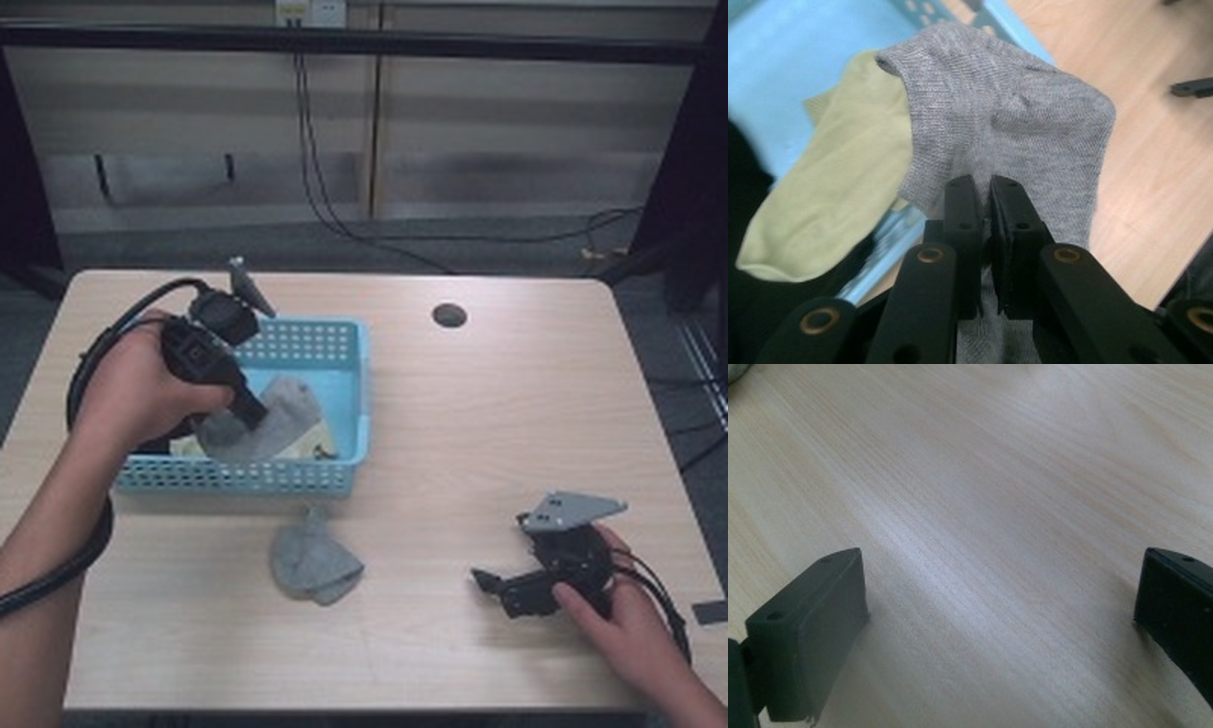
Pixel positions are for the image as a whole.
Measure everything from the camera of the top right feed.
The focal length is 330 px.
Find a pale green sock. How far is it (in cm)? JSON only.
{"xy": [833, 198], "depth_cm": 23.7}
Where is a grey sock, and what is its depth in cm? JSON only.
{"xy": [1007, 114], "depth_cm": 13.3}
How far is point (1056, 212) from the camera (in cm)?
14.1
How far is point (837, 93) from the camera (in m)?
0.24
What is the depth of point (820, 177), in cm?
23.7
